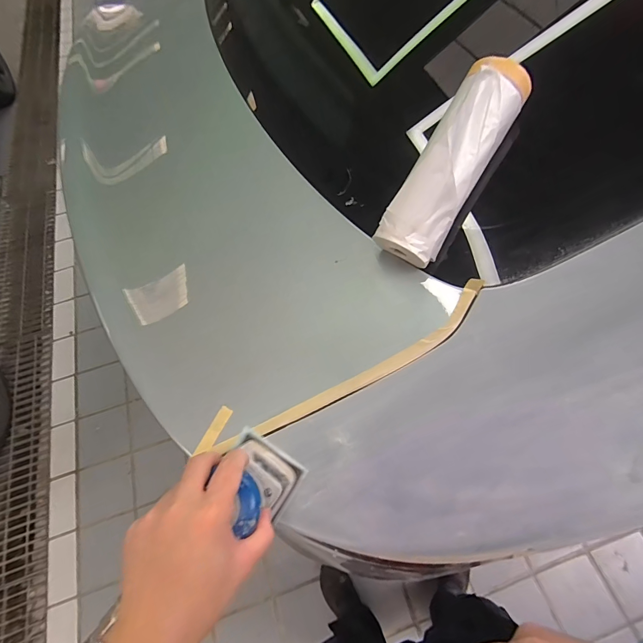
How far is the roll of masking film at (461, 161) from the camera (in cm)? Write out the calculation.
Edge pixels: (511, 58), (398, 258)
Actual span ~ 22.4 cm
Span in pixels = sqrt((511 - 398)**2 + (258 - 58)**2) = 230 px
Focal length ~ 350 px
Depth = focal length * actual span / span in pixels = 350 * 22.4 / 230 = 34.1 cm
